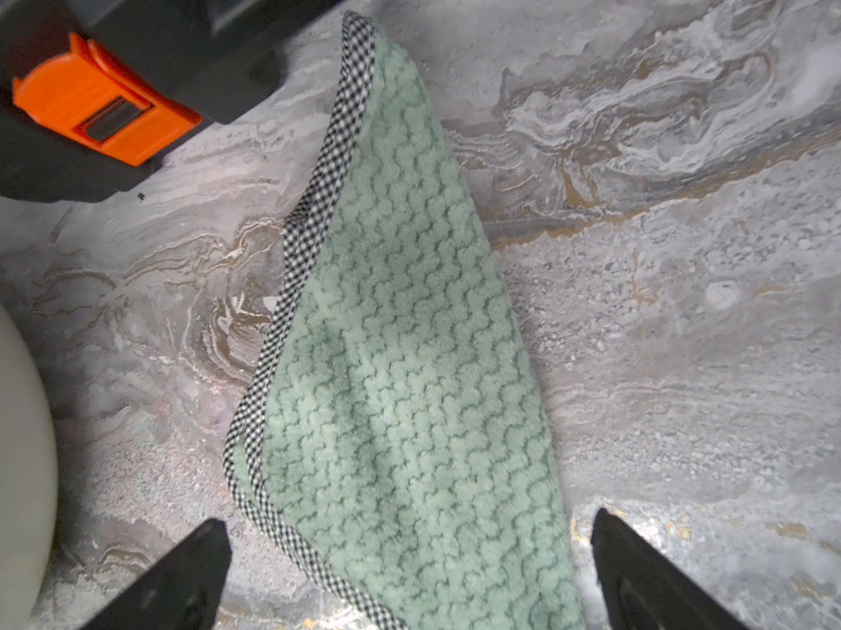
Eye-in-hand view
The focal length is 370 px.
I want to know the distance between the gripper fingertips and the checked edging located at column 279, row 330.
about 4 in
